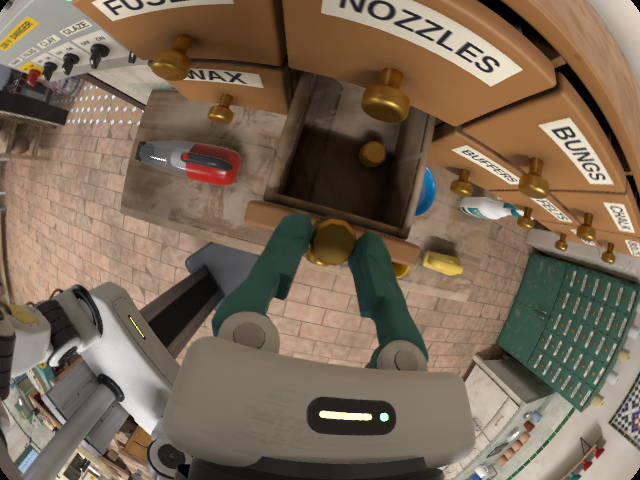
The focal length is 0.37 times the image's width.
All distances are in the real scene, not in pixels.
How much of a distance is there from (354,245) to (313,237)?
0.067 ft

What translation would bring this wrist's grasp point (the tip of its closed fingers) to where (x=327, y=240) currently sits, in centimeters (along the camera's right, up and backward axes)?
(-0.2, 0.0, 1.0)

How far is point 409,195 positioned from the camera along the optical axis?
172 millimetres

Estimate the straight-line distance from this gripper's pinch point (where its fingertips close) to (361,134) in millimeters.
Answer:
152

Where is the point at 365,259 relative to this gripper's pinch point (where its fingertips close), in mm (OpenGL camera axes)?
(15, -8, 17)

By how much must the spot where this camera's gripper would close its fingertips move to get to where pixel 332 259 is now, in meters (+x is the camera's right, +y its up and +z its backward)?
(0.000, -0.009, 0.008)

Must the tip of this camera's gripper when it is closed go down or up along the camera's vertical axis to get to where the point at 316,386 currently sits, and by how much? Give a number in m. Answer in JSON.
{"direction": "down", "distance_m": 0.029}

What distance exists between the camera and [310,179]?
0.227m

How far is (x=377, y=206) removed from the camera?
236 millimetres

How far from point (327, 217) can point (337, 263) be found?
0.024m

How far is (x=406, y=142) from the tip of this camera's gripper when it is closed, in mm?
141

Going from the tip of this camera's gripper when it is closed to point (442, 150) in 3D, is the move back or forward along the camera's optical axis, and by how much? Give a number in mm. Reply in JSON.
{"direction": "forward", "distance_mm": 69}

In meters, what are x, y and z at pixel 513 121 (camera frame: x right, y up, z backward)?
(0.116, 0.071, -0.096)

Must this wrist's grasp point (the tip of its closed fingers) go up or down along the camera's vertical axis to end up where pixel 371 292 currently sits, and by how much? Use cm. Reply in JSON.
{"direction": "down", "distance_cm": 2.0}

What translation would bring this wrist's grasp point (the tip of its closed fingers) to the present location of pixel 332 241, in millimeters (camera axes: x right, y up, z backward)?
(0, 0, 10)

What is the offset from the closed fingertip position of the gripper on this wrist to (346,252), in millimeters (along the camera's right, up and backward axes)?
(7, -5, 8)

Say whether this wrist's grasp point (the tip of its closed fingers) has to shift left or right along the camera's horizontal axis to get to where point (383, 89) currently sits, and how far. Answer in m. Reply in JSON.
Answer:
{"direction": "right", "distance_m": 0.025}

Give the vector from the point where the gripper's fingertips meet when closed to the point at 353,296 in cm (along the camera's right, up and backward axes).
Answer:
(22.9, -39.5, -149.4)

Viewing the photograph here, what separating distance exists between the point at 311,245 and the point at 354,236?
2.1cm

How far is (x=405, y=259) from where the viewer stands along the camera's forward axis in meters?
0.160
